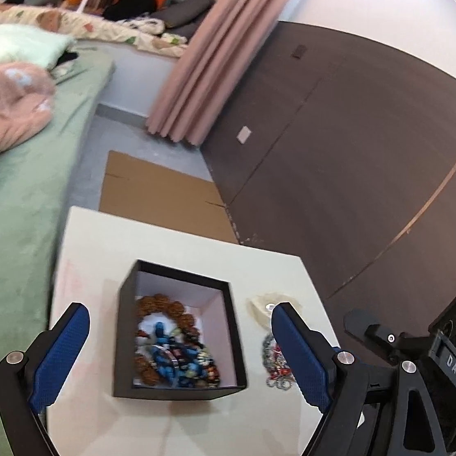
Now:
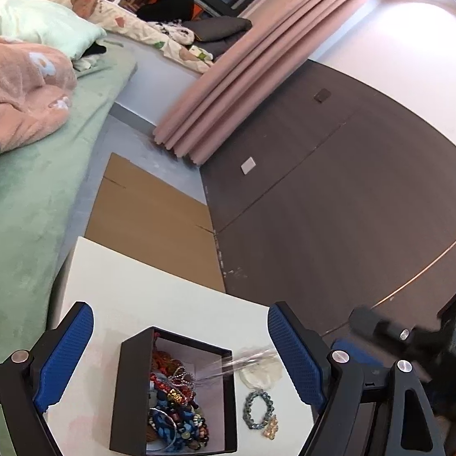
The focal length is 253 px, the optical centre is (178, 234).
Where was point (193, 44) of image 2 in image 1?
[165, 32]
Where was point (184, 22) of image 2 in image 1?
[152, 13]
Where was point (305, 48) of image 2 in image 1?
[271, 11]
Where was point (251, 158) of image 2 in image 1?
[245, 127]
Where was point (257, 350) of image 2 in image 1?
[270, 293]
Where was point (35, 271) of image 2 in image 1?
[34, 239]
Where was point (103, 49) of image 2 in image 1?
[76, 55]
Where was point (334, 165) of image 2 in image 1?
[324, 114]
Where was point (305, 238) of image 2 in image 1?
[311, 190]
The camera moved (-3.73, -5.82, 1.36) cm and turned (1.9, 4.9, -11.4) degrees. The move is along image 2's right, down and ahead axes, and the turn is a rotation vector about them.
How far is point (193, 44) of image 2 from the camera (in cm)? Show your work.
Match in image 1: (165, 32)
Lens distortion: too large to triangulate
Estimated depth ≈ 131.3 cm
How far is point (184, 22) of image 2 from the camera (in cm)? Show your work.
Match in image 1: (152, 13)
Lens distortion: too large to triangulate
Estimated depth ≈ 141.0 cm
